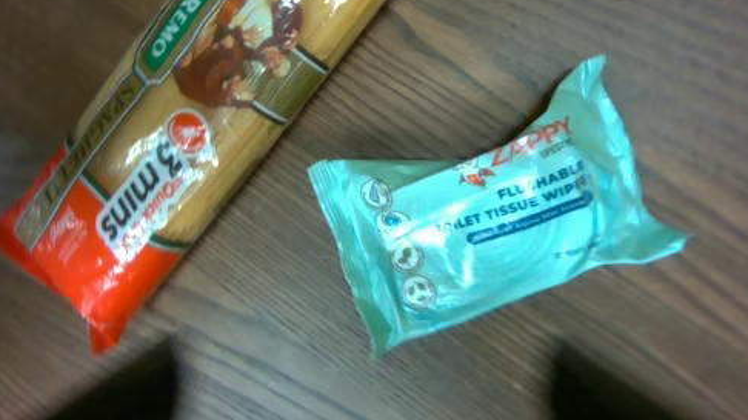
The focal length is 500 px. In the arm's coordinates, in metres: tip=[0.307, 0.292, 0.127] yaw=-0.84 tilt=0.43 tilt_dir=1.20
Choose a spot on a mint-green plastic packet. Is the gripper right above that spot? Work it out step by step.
Mint-green plastic packet: pixel (464, 234)
Where the gripper would land: (415, 253)
Offset right in the image ≈ 0.018 m
Offset up in the image ≈ 0.008 m
Image right, in the arm's axes = (cos(yaw), sin(yaw)) = (cos(-0.84), sin(-0.84)) = (0.667, -0.745)
Image up, in the arm's axes = (-sin(yaw), cos(yaw)) = (0.745, 0.667)
Move = offset right × image right + offset up × image up = 0.018 × (0.667, -0.745) + 0.008 × (0.745, 0.667) = (0.018, -0.008) m
New position = tip + move = (0.307, 0.292) + (0.018, -0.008) = (0.325, 0.284) m
Length of the move = √(0.018² + (-0.008)²) = 0.01970 m
Lined up (within 0.02 m)? 0.01970 < 0.02, so yes
